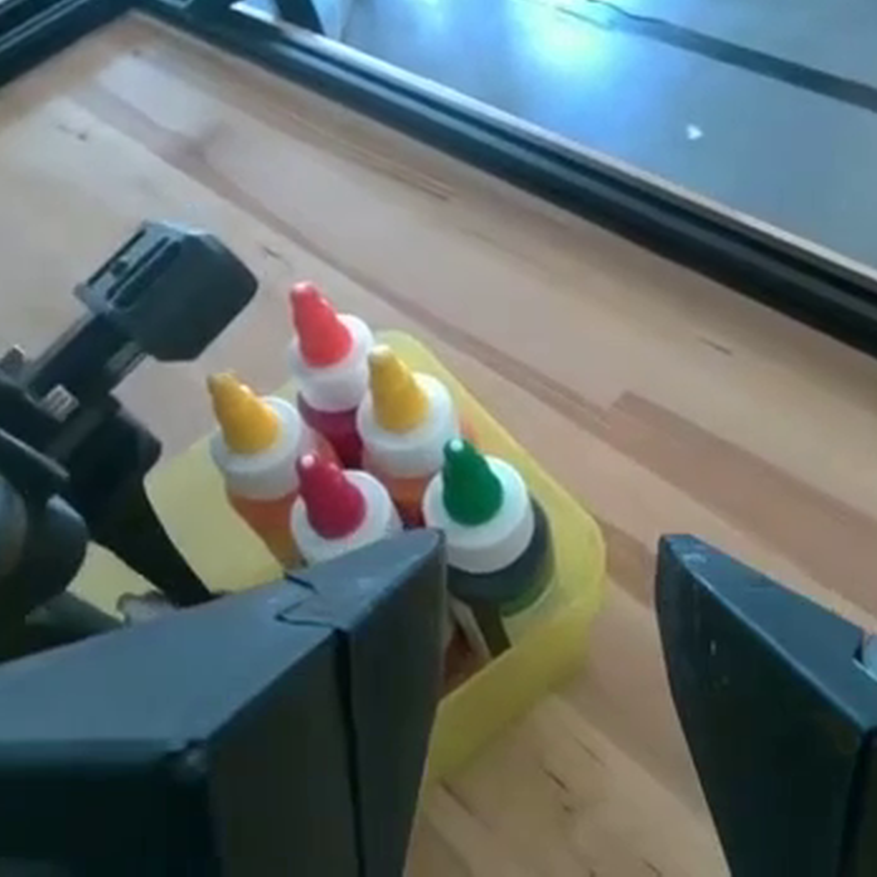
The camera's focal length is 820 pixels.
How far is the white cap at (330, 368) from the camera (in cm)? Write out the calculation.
Actual size ≈ 2.5 cm
Edge pixels: (298, 385), (372, 348)
Apparent size = √((372 − 298)² + (385 − 348)²) = 83 px
Depth = focal length × actual size / apparent size = 820 × 2.5 / 83 = 24.7 cm
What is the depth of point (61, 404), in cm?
20.1
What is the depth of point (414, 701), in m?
0.08
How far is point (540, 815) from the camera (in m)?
0.26
